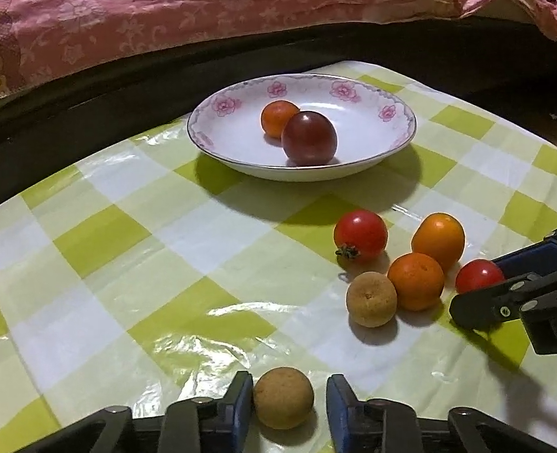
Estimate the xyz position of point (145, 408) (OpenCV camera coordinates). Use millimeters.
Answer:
(-59, 77, 149)

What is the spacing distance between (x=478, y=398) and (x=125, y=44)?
38.2 cm

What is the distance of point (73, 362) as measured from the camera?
6.57 inches

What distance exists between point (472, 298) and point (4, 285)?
27.2cm

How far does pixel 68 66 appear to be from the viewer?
0.30 metres

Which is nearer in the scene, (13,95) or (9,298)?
(9,298)

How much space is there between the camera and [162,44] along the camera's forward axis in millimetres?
342

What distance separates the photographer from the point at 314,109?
0.36 meters

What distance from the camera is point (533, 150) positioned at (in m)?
0.31

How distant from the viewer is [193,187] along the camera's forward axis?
0.926 feet

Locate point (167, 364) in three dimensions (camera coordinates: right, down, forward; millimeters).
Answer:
(-52, 62, 168)

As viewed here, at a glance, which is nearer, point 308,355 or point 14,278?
point 308,355

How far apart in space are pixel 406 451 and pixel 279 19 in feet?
1.46

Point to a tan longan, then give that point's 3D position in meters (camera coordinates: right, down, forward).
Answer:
(283, 398), at (0.002, 0.063, 0.135)

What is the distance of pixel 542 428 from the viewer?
0.426ft

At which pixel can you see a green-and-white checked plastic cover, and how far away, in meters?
(87, 263), 0.224 meters

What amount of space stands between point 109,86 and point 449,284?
0.33 meters

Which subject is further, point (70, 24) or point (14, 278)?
point (70, 24)

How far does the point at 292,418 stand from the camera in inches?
5.29
